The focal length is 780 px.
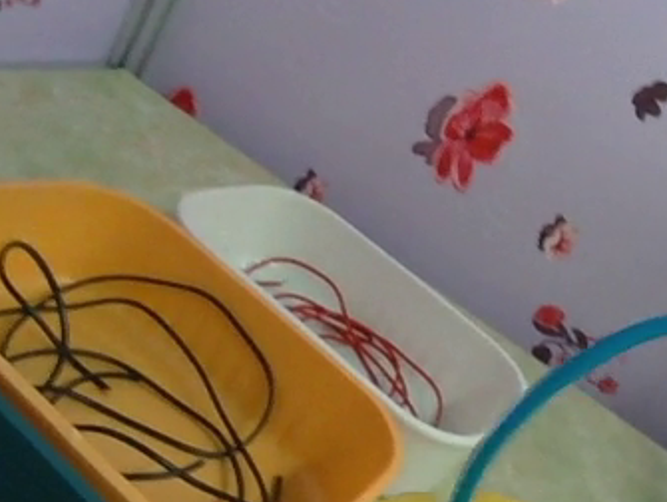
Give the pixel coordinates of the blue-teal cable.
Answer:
(636, 337)

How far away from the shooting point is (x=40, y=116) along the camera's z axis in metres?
0.654

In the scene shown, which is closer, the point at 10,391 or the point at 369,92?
the point at 10,391

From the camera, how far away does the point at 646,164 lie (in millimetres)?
731

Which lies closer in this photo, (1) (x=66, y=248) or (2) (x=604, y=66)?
(1) (x=66, y=248)

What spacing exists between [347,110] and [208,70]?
0.166 metres

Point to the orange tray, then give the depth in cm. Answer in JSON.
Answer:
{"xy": [341, 401], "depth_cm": 42.2}

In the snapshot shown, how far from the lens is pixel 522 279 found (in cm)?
79.8

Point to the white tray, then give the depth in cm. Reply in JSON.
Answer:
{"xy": [273, 234], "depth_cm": 59.2}

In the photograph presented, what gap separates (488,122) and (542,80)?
0.068m

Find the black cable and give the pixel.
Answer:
(118, 377)

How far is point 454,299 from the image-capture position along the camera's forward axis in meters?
0.829

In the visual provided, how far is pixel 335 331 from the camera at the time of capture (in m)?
0.575

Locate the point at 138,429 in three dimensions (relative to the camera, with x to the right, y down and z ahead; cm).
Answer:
(-9.6, 8.9, 40.6)

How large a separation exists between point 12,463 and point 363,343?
316 millimetres

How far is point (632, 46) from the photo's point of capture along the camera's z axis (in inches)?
28.08

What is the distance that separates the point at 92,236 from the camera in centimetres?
46.7

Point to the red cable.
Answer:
(361, 329)

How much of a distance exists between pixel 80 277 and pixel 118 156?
214mm

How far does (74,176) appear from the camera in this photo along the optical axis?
60.0 cm

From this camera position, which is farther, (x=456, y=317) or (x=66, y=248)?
(x=456, y=317)

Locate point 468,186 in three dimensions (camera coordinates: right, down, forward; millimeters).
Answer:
(141, -67, 798)
